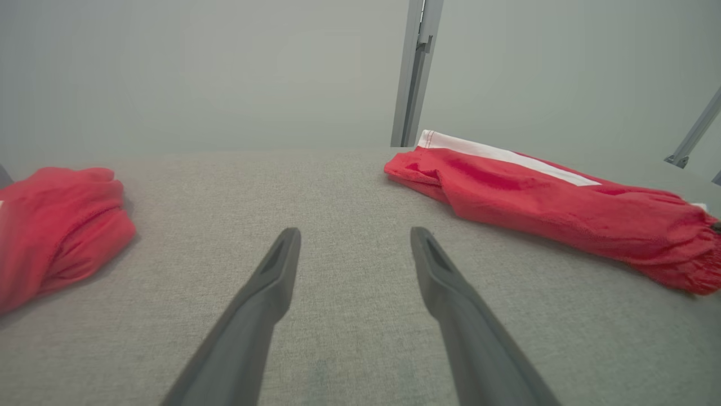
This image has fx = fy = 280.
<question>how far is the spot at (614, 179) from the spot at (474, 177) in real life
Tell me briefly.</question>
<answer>Roughly 271 millimetres in a straight line.</answer>
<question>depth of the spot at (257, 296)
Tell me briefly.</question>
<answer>About 74 millimetres.</answer>
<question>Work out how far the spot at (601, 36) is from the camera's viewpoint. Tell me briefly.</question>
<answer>636 millimetres or so.</answer>
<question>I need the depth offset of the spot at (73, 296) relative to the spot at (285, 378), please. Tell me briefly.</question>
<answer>It's 25 millimetres farther away.</answer>
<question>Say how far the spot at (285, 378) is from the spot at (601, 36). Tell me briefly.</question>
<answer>The distance is about 956 millimetres.</answer>
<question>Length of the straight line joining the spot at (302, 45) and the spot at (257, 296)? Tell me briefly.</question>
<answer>About 617 millimetres, straight-line.</answer>
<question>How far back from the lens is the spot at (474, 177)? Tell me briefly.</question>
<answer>292 millimetres, roughly.</answer>
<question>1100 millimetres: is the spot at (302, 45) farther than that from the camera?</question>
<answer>No</answer>
